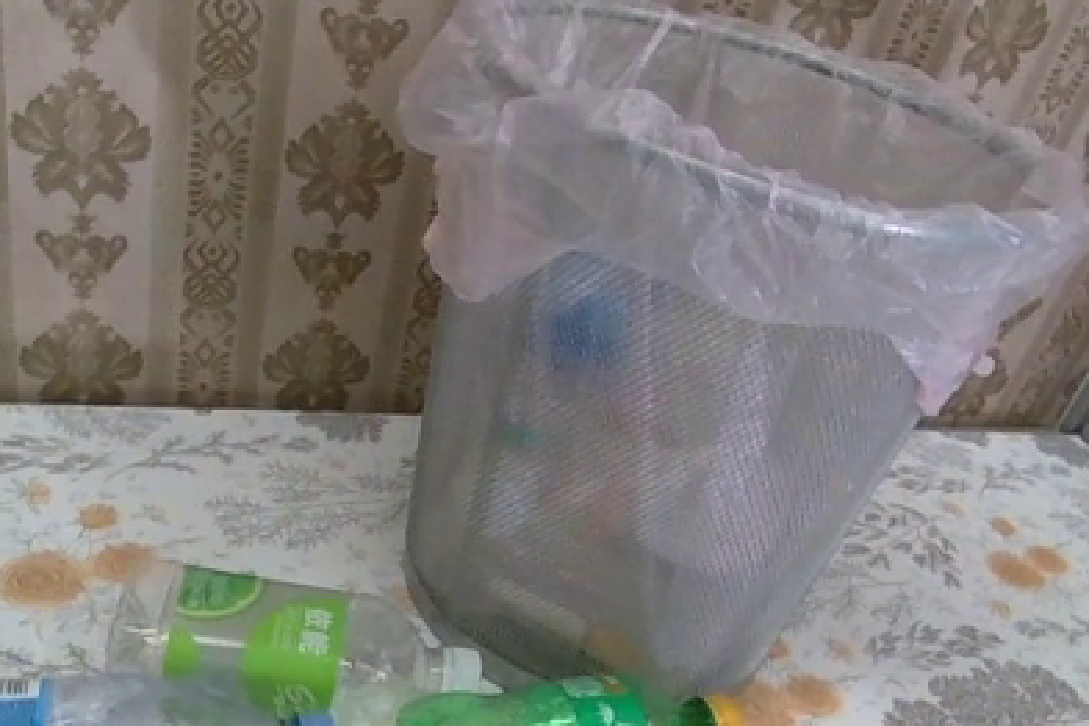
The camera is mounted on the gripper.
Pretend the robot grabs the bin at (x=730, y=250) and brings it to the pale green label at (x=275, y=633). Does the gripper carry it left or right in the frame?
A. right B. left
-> B. left
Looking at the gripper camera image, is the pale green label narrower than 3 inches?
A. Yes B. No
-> A. Yes
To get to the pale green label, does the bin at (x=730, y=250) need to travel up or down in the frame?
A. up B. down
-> B. down
